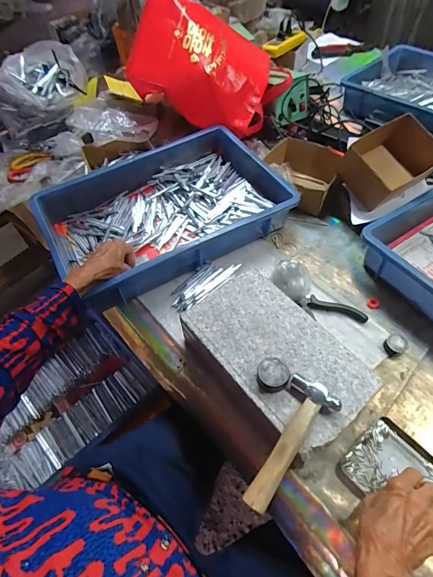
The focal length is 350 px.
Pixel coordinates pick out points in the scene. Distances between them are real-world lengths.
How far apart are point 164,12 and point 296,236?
0.56 m

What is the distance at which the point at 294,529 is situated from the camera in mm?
437

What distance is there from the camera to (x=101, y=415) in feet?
2.44

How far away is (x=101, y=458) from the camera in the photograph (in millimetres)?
504

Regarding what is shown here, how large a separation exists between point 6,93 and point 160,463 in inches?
39.78

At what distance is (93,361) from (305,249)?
55.7 cm

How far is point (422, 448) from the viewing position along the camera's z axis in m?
0.45

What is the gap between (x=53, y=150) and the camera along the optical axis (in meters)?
0.95

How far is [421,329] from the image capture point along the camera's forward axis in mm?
549

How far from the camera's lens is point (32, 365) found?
452mm

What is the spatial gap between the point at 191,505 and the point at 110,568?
0.782 ft

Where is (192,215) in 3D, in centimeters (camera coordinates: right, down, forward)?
(-4.9, -15.1, 72.6)

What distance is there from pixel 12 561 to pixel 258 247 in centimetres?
55.2

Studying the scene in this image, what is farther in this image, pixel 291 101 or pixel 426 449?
pixel 291 101

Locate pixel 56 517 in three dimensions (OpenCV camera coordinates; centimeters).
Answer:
(-13.4, 19.3, 29.6)

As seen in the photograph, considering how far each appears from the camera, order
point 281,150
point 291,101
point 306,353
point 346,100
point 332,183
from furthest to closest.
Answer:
1. point 346,100
2. point 291,101
3. point 281,150
4. point 332,183
5. point 306,353

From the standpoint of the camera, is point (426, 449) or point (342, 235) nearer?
point (426, 449)

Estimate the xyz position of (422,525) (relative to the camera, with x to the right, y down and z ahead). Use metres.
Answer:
(0.205, 0.236, 0.350)

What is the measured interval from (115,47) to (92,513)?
2.39 m

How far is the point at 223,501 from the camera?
2.975ft

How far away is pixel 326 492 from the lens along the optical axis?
0.43m

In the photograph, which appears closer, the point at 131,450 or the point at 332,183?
the point at 131,450

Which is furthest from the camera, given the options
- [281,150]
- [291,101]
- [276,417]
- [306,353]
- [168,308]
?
[291,101]
